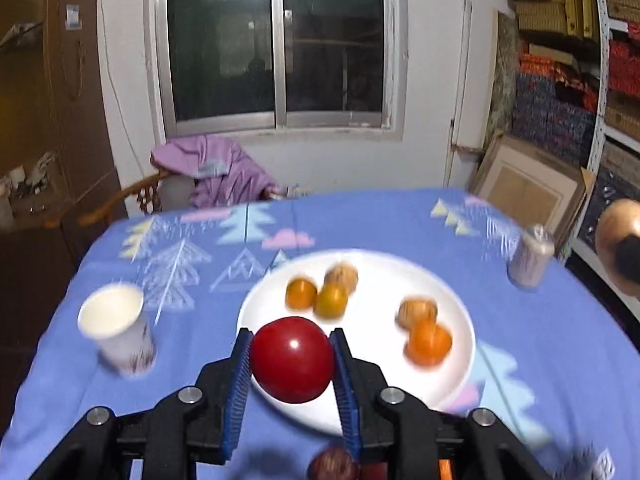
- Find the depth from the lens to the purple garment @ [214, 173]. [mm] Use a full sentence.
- The distance between the lens and the purple garment @ [214, 173] is 1042 millimetres.
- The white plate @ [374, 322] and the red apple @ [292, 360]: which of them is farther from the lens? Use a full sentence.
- Between the red apple @ [292, 360] and the white plate @ [374, 322], the one that lies farther from the camera is the white plate.
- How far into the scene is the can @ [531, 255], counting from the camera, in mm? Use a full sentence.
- The distance between the lens and the can @ [531, 255] is 356 millimetres.
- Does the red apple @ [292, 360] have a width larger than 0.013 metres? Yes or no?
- yes
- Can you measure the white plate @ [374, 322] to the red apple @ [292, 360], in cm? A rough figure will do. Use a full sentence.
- distance from the white plate @ [374, 322] to the red apple @ [292, 360] is roughly 27 centimetres
